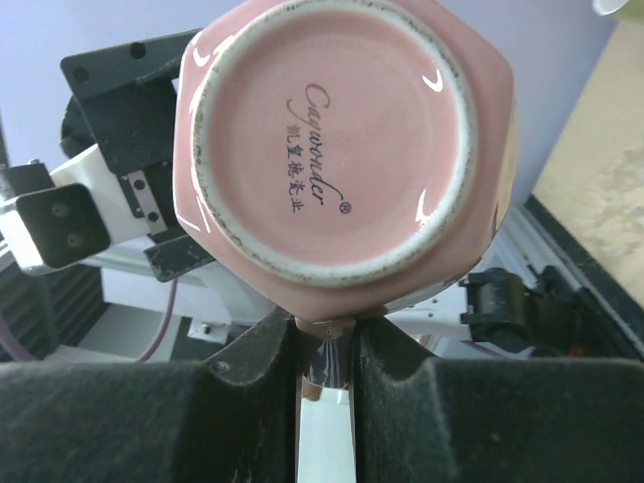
### From the camera, how far is the spot at column 48, row 290?
(A) 566cm
(B) 271cm
(B)

### Which is at a greater distance from the camera, the spot at column 572, row 153 or the spot at column 54, row 301?
(A) the spot at column 54, row 301
(B) the spot at column 572, row 153
(A)

### How far off is the spot at column 48, row 138 from whoever took this picture?
(A) 69cm
(B) 40cm
(A)

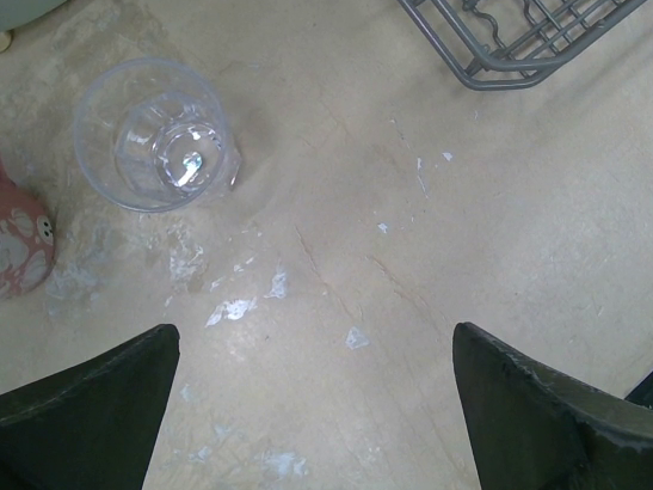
### From the camera, how far is the spot at column 147, row 434?
(A) 4cm
(B) 23cm
(C) 12cm
(D) 7cm
(C)

### Which is at a greater distance from the camera, the spot at column 326, row 81 or the spot at column 476, row 428?
(A) the spot at column 326, row 81
(B) the spot at column 476, row 428
(A)

### How far off is the spot at column 450, row 209 from whoever took this picture?
(A) 18cm
(B) 35cm
(B)

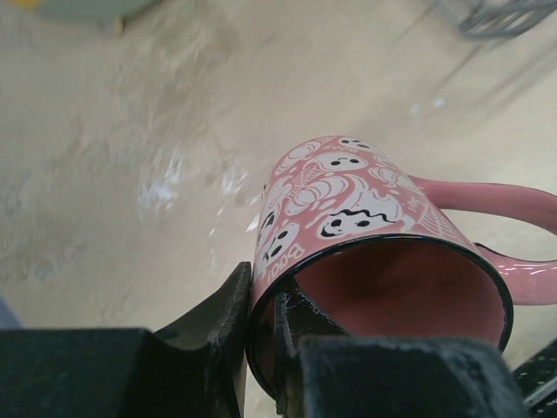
### From the camera, how far is the spot at column 97, row 15?
(A) 14cm
(B) 30cm
(B)

### Which is at a greater distance from the camera, the spot at column 115, row 15 or the spot at column 22, row 231?
(A) the spot at column 115, row 15
(B) the spot at column 22, row 231
(B)

### How far off is the spot at column 25, row 245 from whoever took this picture?
(A) 17cm
(B) 37cm
(C) 26cm
(D) 12cm
(B)

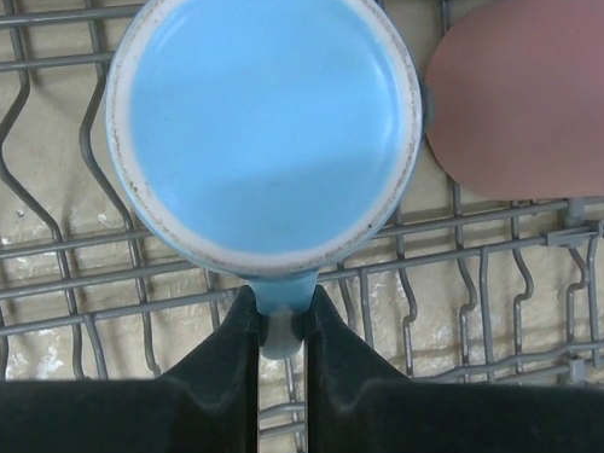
### From the camera, how far is the spot at column 456, row 277?
(A) 6cm
(B) 12cm
(C) 23cm
(D) 3cm
(C)

### How far off is the spot at column 195, row 218 from whoever took this picture?
(A) 9cm
(B) 21cm
(A)

